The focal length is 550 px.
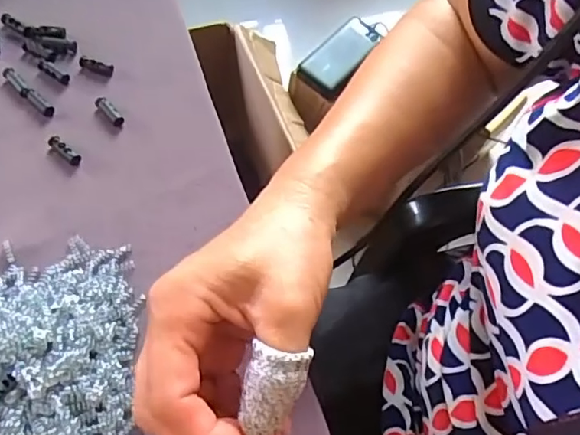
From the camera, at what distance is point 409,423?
1.228 ft

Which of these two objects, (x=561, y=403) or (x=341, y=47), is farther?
(x=341, y=47)

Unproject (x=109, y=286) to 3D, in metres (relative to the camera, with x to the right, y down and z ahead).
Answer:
(-0.106, 0.041, 0.325)

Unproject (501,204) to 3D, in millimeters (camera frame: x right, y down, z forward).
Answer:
(99, -6, 258)

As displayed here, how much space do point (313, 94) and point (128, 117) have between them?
0.520 meters

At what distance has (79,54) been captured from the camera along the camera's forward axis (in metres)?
0.410

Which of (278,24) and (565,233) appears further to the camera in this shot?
(278,24)

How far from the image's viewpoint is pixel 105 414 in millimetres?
293

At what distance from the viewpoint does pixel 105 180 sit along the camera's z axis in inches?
14.68

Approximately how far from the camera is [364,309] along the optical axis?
1.457 ft

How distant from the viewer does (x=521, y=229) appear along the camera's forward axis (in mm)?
244

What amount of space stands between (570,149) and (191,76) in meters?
0.269

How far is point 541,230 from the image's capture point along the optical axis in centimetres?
23.5

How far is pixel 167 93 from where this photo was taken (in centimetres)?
40.3

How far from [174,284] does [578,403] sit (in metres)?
0.166

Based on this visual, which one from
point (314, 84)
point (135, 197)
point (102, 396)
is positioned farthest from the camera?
point (314, 84)

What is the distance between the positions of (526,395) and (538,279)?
0.050m

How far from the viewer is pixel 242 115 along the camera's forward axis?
919 millimetres

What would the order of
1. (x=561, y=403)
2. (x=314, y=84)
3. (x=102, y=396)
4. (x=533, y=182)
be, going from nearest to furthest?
(x=561, y=403) < (x=533, y=182) < (x=102, y=396) < (x=314, y=84)

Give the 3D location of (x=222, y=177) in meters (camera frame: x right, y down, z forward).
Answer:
(-0.046, -0.027, 0.377)

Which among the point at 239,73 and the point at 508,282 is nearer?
the point at 508,282

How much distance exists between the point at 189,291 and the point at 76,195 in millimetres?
178

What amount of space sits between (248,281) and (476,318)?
0.145 m
